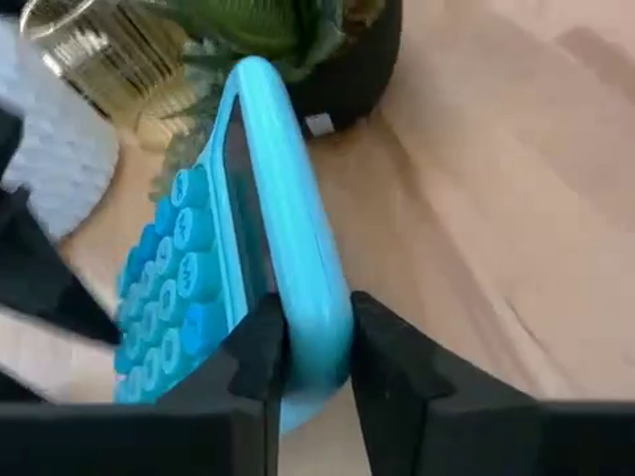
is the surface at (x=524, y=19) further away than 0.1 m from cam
Yes
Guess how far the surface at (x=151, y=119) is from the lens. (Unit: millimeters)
299 mm from the camera.
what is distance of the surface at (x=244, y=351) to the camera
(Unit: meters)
Roughly 0.07 m from the viewpoint.
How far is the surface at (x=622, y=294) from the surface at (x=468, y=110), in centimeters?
About 10 cm apart.
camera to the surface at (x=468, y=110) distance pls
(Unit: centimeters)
Its depth is about 21 cm.
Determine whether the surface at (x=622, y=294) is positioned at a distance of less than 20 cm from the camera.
Yes
